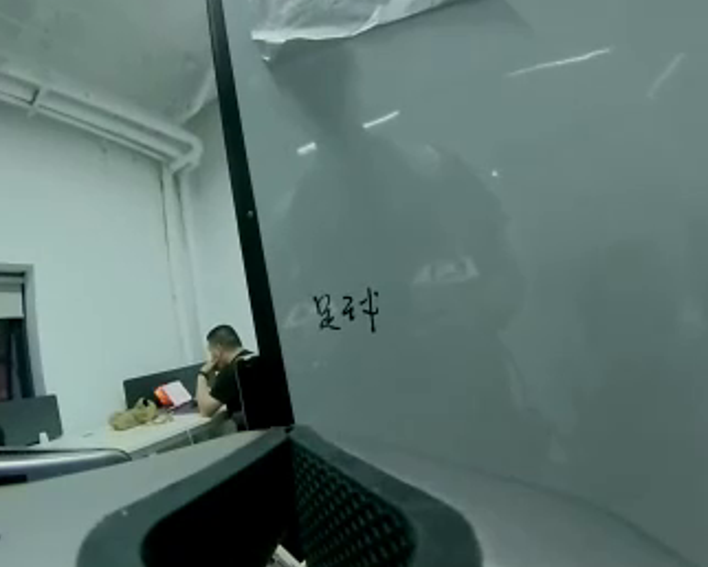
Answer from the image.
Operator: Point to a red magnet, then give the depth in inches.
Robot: No red magnet in view, so I can't say.
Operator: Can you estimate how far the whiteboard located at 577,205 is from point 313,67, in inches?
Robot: Around 8.6 in
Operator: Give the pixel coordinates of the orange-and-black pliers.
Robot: I can't find the orange-and-black pliers in this picture.
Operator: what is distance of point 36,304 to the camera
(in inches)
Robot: Around 55.3 in
